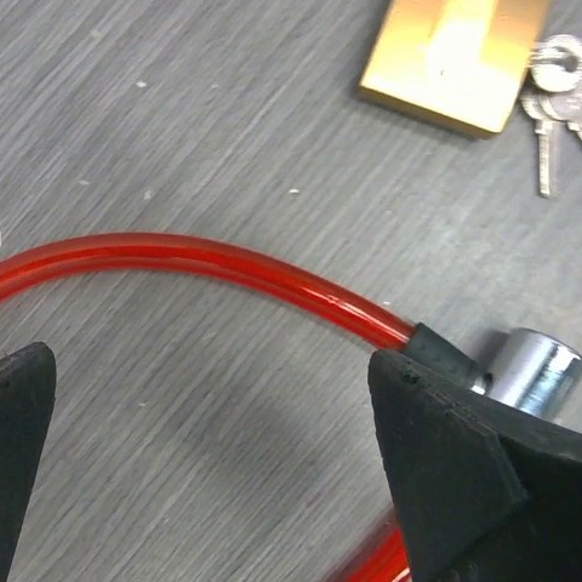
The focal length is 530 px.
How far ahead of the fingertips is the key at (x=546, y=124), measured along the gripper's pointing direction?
Around 8.5 cm forward.
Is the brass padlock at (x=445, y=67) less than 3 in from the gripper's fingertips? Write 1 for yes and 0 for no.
0
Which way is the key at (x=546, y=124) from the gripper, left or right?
From what I can see, right.
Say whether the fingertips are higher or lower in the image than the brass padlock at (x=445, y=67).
In the image, the fingertips appear lower than the brass padlock at (x=445, y=67).
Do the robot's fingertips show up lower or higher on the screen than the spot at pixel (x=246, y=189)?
The robot's fingertips are lower in the photo.
